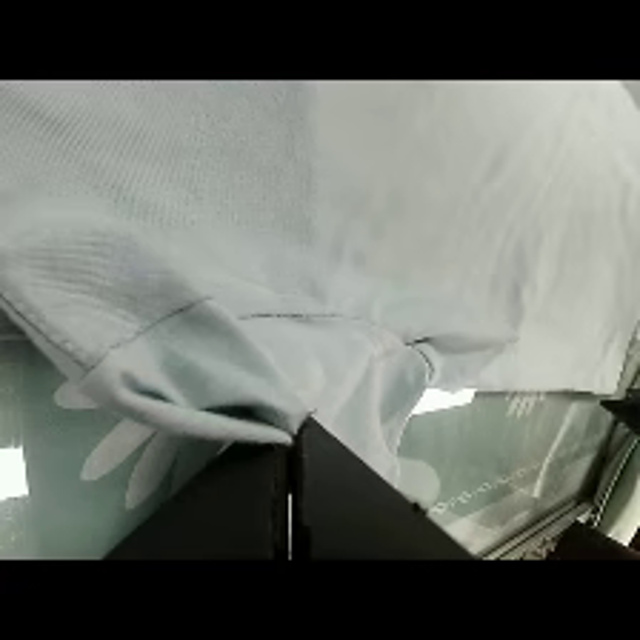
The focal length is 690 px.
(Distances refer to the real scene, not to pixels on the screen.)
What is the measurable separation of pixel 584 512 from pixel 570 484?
107mm

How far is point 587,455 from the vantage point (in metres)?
0.642

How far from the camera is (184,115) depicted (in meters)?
0.179

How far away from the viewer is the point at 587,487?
2.271 ft

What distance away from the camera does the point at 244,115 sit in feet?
0.639

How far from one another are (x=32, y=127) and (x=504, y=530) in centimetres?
48.3

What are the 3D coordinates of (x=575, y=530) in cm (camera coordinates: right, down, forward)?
(27.4, 19.7, 67.8)

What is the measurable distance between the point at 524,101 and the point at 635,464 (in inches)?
21.38

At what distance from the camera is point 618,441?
71.4cm

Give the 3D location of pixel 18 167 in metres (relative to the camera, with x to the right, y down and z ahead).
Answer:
(-0.060, -0.035, 0.147)

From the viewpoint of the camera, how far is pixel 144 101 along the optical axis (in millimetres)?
168

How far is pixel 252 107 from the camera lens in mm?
196

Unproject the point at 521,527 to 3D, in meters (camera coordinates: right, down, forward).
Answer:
(0.184, 0.162, 0.565)

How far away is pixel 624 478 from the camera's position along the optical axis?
0.732m

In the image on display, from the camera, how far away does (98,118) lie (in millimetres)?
159
